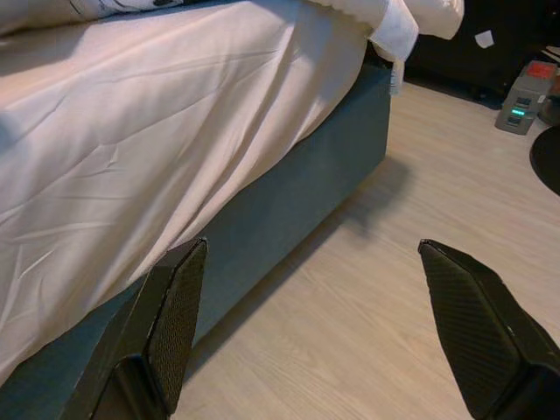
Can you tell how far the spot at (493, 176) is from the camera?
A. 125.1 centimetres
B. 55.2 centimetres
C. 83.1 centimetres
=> C
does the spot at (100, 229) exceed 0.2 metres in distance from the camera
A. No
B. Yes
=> B
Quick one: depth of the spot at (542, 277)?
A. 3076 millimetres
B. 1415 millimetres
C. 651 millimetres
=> C
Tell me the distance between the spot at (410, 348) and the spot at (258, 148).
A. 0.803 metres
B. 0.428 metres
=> B
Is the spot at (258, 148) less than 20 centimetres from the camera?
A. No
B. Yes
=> A
